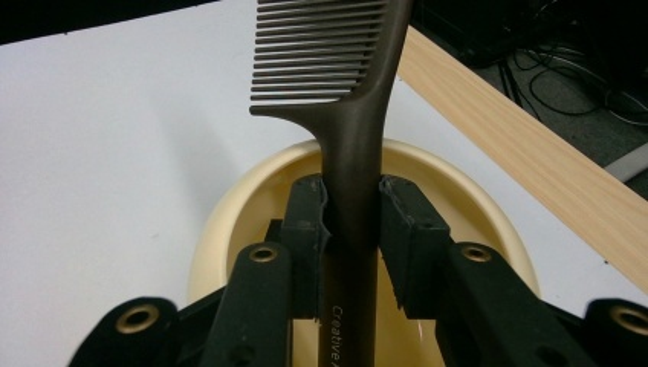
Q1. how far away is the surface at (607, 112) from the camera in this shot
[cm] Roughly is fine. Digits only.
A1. 128

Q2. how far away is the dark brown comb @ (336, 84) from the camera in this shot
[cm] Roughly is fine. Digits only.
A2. 10

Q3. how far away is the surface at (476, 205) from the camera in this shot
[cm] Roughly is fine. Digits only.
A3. 11

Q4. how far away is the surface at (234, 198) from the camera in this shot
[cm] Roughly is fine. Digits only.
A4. 10

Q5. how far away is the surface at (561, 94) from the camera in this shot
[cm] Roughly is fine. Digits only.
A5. 133

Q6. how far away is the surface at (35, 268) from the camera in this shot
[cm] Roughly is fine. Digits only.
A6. 18

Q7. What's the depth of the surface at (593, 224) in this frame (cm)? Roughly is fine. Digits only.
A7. 24

